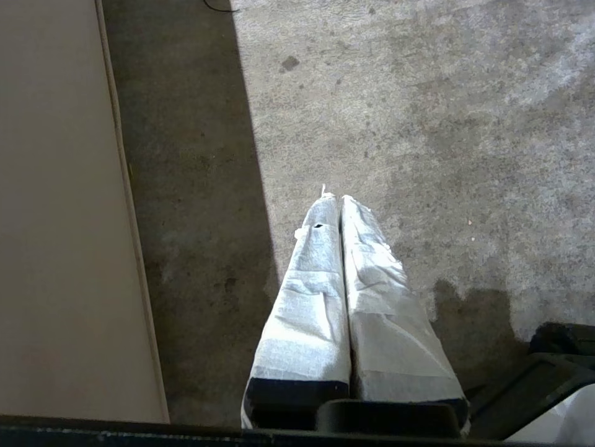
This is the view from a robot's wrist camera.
Could you tell me how far apart the surface at x=225, y=40 and the surface at x=217, y=321 really are? Tell me briefly. -> 41.0 cm
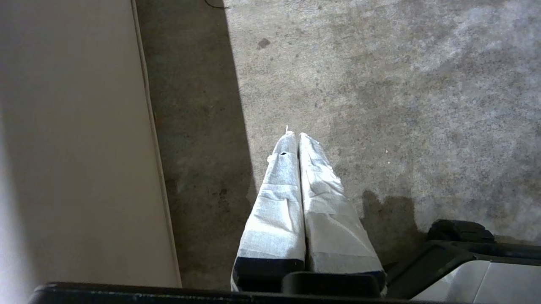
Could you tell me how far apart the surface at x=450, y=130 and the surface at x=212, y=193 really are? Tell me briefly. -> 51.8 cm
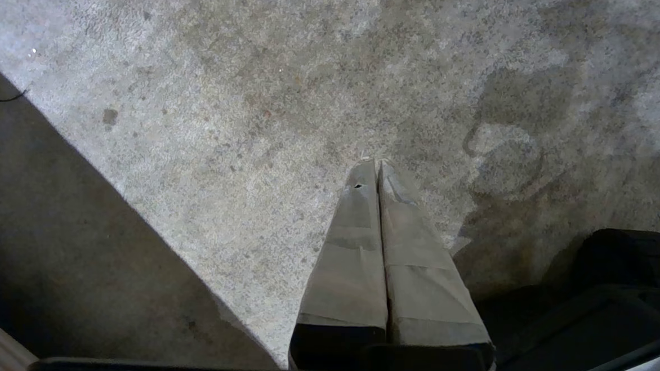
Could you tell me how far apart the surface at x=480, y=217 and the surface at x=461, y=102 really are? Tell me briefly. -> 15.6 cm
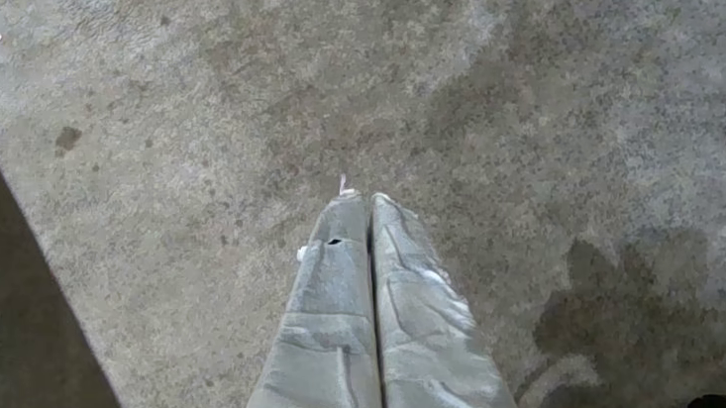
Could you tell me how far apart the surface at x=90, y=51 and the surface at x=578, y=0 really are? Tell me briefly. -> 44.5 cm
